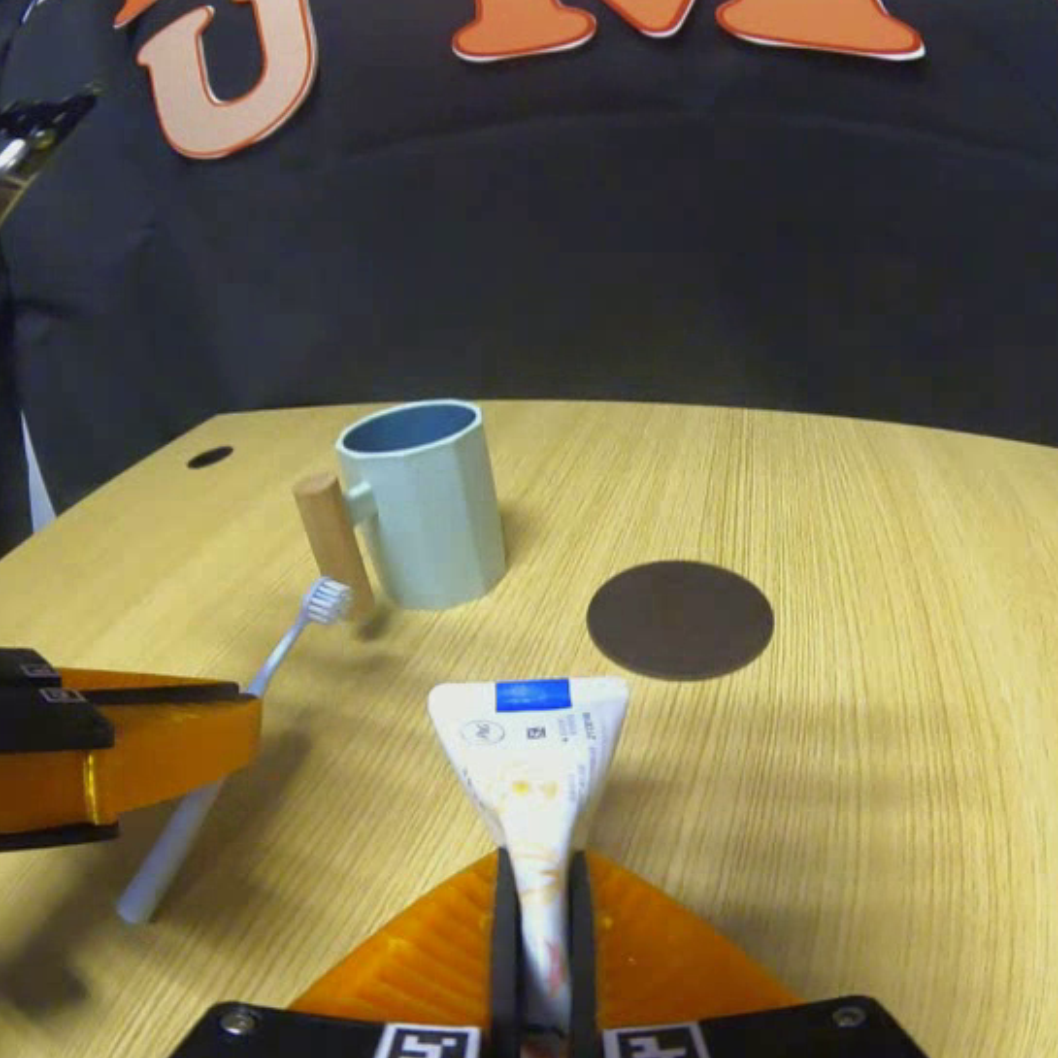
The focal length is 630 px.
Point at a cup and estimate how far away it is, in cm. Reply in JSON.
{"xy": [424, 503], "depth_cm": 31.5}
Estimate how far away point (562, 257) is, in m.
0.46
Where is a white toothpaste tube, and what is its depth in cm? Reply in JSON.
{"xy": [529, 756], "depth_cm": 14.9}
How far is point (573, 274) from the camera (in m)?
0.47
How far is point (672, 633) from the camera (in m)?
0.30
